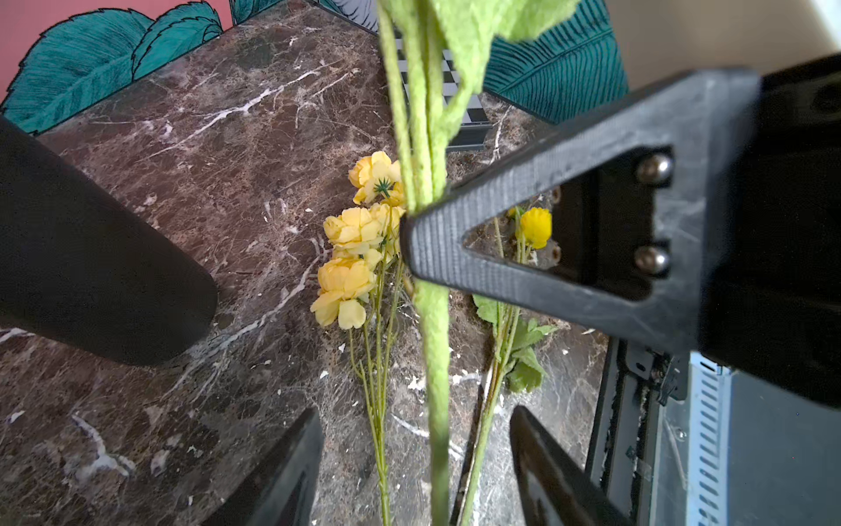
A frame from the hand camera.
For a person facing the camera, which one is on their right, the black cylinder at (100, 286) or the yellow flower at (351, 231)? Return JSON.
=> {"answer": "the black cylinder"}
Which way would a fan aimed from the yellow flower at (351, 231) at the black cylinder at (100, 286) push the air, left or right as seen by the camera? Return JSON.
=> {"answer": "left"}
